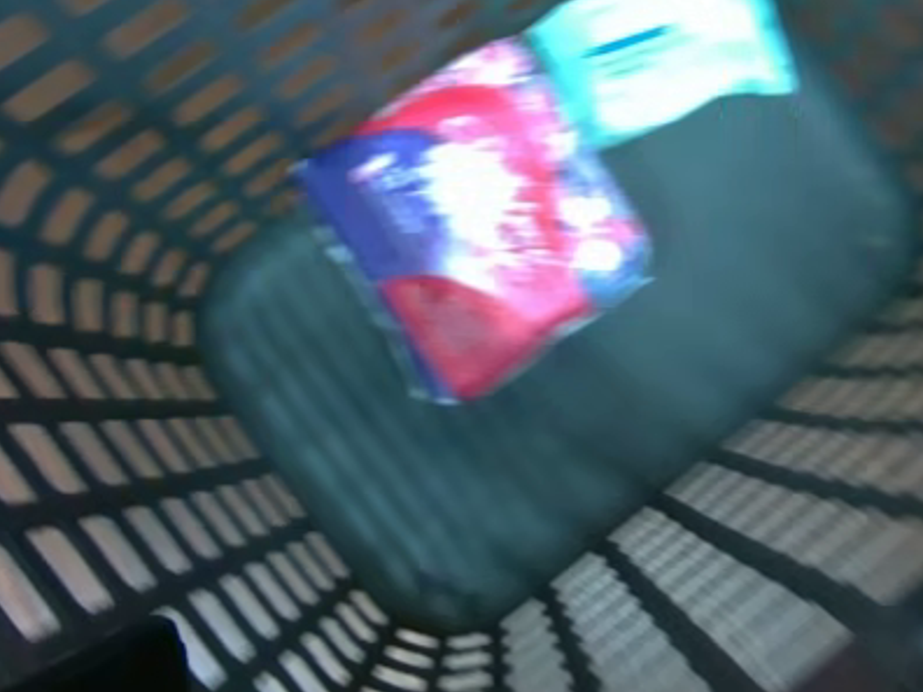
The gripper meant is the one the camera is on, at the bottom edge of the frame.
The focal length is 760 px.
Q1. Horizontal and vertical move so the jaws point at the teal packet?
(A) 4.9 cm right; 6.5 cm up (B) 4.9 cm left; 6.5 cm down (C) 4.9 cm left; 6.5 cm up (D) 4.9 cm right; 6.5 cm down
A1. A

Q2. how far forward must the claw go to be level with the teal packet
(A) 19.9 cm (B) 63.8 cm (C) 35.6 cm
A2. C

